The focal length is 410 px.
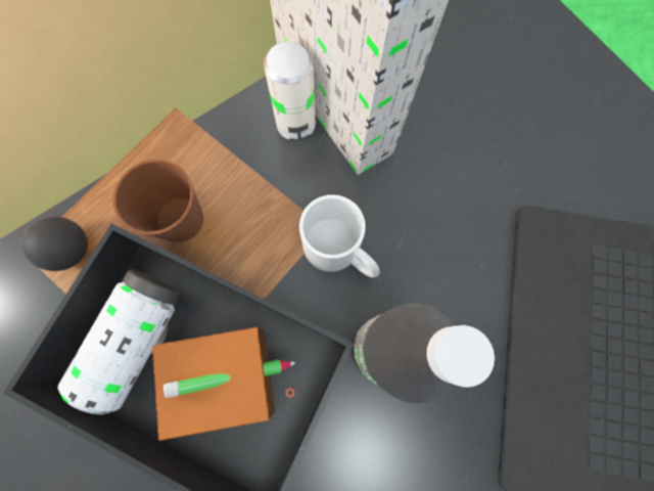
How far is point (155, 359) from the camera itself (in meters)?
0.439

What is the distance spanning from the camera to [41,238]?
46.3 cm

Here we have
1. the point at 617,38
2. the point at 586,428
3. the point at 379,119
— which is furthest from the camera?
the point at 617,38

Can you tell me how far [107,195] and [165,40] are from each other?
46.2cm

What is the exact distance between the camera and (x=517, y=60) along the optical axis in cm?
60.0

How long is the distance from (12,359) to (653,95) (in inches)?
36.33

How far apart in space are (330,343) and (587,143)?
1.466ft

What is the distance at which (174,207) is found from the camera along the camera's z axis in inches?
21.20

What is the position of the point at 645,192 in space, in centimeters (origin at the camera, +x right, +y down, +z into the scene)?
(42.9, -7.1, 55.3)

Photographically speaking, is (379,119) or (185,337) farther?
(185,337)

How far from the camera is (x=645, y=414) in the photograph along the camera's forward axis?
18.68 inches

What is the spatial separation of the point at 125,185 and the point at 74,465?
32.5 cm

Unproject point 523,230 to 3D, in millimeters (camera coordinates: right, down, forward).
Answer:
(253, -19, 527)

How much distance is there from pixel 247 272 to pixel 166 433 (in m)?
0.199

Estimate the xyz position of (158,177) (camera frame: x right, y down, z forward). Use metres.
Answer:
(-0.201, -0.081, 0.491)

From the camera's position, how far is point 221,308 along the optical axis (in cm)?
50.9

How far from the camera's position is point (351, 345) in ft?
1.410

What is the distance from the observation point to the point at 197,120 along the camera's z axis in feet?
1.881

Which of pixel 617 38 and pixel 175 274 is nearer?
pixel 175 274

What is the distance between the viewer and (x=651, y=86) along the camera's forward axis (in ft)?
5.264

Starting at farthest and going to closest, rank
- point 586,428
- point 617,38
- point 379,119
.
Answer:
point 617,38 → point 586,428 → point 379,119

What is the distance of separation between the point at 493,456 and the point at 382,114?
1.334 feet
